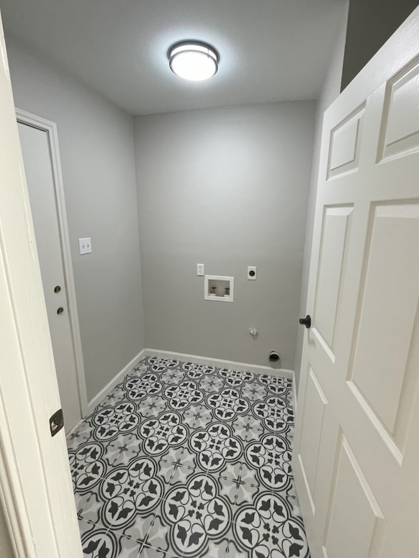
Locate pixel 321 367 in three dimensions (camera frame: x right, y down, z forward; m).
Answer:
(0.49, 0.38, 1.02)

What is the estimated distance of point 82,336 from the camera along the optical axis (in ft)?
6.00

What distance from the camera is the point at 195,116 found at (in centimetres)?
193

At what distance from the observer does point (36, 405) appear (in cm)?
53

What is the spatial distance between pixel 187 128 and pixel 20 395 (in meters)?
2.13

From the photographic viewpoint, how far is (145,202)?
7.33 feet

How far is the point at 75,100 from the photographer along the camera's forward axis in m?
1.55

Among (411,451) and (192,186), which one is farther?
(192,186)

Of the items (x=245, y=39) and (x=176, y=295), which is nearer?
(x=245, y=39)

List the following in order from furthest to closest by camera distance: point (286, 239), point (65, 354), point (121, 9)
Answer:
point (286, 239) → point (65, 354) → point (121, 9)

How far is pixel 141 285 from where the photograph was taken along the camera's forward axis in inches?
97.4

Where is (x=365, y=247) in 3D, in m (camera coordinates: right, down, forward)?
(0.48, -0.10, 0.70)

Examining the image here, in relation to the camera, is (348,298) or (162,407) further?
(162,407)

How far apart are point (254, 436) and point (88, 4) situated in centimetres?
253

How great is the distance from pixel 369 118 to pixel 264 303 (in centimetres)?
167

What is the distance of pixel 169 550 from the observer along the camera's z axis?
1.15 meters

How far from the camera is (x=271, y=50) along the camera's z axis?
121cm

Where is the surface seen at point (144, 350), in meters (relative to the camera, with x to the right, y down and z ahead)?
(-0.70, 0.77, 2.66)

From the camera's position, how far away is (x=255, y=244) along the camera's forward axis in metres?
2.07

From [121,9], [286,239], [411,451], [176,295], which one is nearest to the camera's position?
[411,451]

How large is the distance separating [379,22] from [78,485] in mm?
2717

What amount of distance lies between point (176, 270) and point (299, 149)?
1.50m

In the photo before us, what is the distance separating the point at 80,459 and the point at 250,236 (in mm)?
1991
